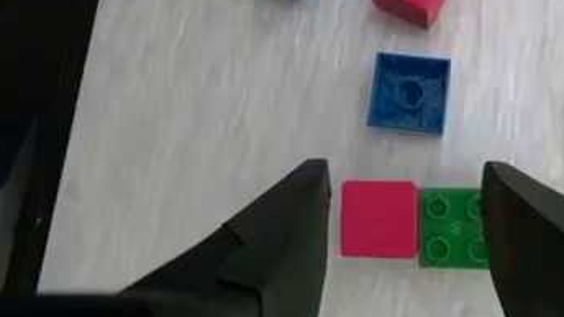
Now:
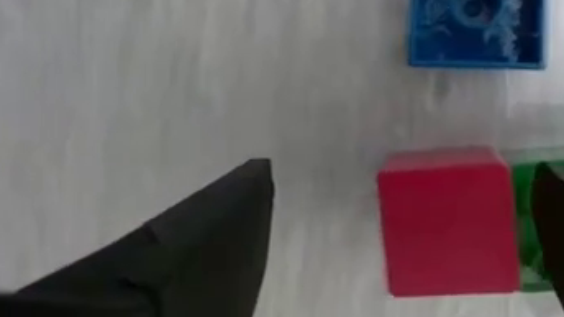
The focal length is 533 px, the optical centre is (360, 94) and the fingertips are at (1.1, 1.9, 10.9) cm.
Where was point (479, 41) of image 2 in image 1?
[410, 117]
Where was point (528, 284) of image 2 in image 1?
[424, 263]
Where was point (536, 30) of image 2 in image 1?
[442, 114]
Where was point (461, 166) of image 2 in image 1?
[387, 181]
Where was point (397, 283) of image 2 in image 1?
[346, 248]
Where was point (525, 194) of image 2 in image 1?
[426, 207]
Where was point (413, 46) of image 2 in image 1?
[371, 115]
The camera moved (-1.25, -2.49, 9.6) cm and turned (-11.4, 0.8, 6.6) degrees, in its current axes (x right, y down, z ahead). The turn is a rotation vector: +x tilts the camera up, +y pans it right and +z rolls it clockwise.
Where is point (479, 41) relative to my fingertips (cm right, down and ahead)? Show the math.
In image 1: (410, 117)
Lens distortion: small
With the camera's turn undone = (410, 117) rotated by (11.4, -0.8, -6.6) degrees = (399, 5)
Shift in x = 399 − 479 = -80 px
Pixels from centre = 399 − 360 = 39 px
Depth = (focal length × move right − pixels from centre × move ahead) ÷ shift = (533 × (-1.25) − 39 × 9.6) ÷ (-80) = (-666.25 − 374.4) ÷ (-80) = -1040.65 ÷ (-80) = 13.0 cm
Right of the camera = (x − centre x) × depth ÷ focal length = (479 − 360) × 13.0 ÷ 533 = 2.9 cm
Down from the camera = (y − centre y) × depth ÷ focal length = (41 − 94) × 13.0 ÷ 533 = -1.3 cm
Offset = (right, down, depth) − fingertips = (2.9, -1.3, 13.0) − (1.1, 1.9, 10.9) = (1.8, -3.2, 2.1) cm
Between the fingers? no
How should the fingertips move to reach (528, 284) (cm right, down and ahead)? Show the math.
In image 1: (424, 263)
Lens distortion: small
With the camera's turn undone = (424, 263) rotated by (11.4, -0.8, -6.6) degrees = (426, 144)
Shift in y = 144 − 284 = -140 px
Pixels from centre = 144 − 94 = 50 px
Depth = (focal length × move down − pixels from centre × move ahead) ÷ shift = (533 × (-2.49) − 50 × 9.6) ÷ (-140) = (-1327.17 − 480) ÷ (-140) = -1807.17 ÷ (-140) = 12.9 cm
Right of the camera = (x − centre x) × depth ÷ focal length = (528 − 360) × 12.9 ÷ 533 = 4.1 cm
Down from the camera = (y − centre y) × depth ÷ focal length = (284 − 94) × 12.9 ÷ 533 = 4.6 cm
Offset = (right, down, depth) − fingertips = (4.1, 4.6, 12.9) − (1.1, 1.9, 10.9) = (3.0, 2.7, 2.0) cm
Between the fingers? no
